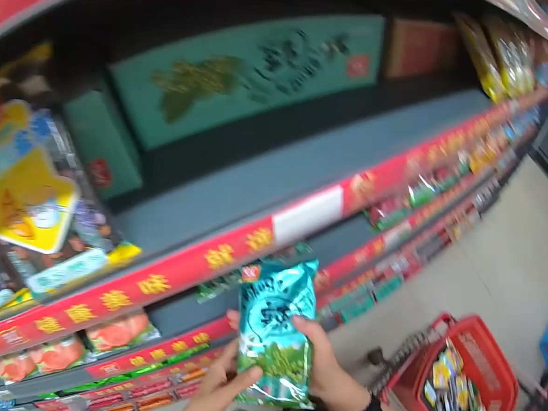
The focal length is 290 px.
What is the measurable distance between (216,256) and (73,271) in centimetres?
12.9

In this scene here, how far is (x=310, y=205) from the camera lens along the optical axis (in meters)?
0.274

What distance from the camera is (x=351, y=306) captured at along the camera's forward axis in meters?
1.141

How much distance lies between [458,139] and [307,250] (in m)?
0.321

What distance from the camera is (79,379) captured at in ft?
1.144

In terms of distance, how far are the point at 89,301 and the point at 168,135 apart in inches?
7.90

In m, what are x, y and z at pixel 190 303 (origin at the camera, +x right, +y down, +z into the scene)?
(-0.136, 0.165, 0.444)

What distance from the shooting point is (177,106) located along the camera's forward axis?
289mm

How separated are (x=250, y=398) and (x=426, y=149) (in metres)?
0.381

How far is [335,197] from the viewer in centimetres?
28.5

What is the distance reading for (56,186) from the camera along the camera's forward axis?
16.4 cm

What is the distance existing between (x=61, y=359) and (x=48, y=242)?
32.7 centimetres

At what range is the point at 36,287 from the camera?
6.95 inches

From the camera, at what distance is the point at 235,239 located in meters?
0.254

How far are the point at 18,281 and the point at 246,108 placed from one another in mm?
314

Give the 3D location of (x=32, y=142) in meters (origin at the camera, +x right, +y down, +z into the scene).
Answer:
(-0.168, -0.049, 0.146)

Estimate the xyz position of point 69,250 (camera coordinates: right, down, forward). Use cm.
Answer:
(-16.2, 3.5, 18.4)

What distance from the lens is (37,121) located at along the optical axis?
0.144 m
